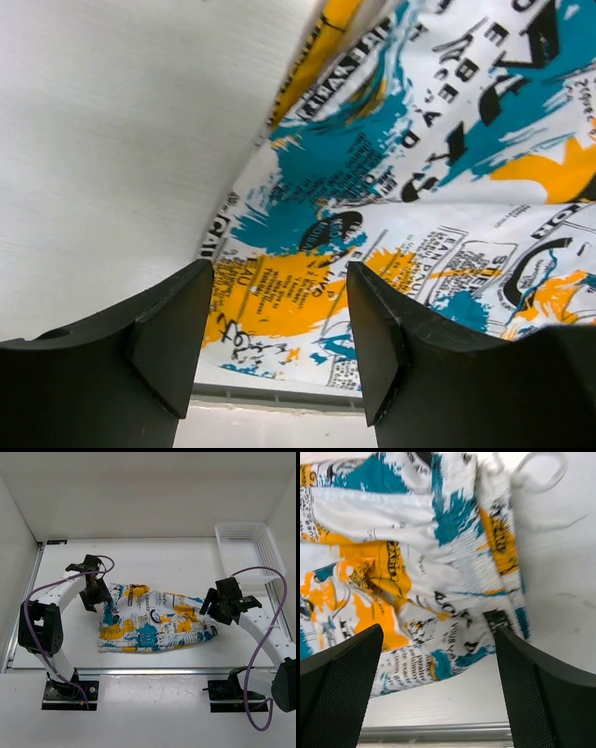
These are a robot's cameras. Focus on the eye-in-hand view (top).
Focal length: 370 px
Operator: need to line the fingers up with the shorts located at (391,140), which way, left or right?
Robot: right
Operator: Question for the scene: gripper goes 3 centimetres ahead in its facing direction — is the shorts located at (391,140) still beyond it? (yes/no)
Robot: yes
